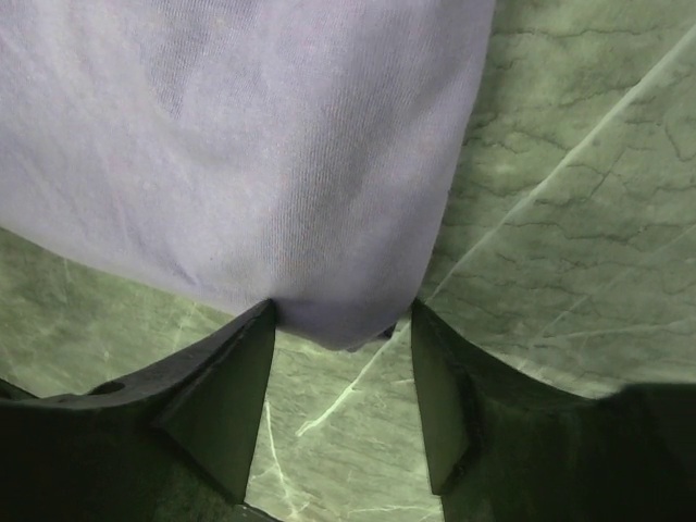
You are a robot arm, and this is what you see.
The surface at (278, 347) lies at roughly 0.189 m from the camera.
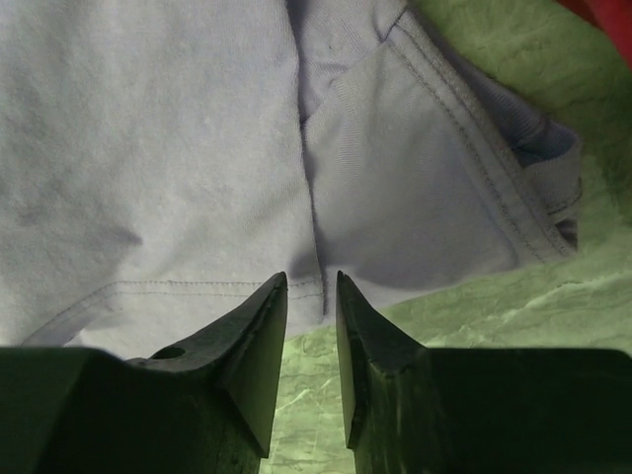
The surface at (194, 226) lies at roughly 0.153 m from the camera.
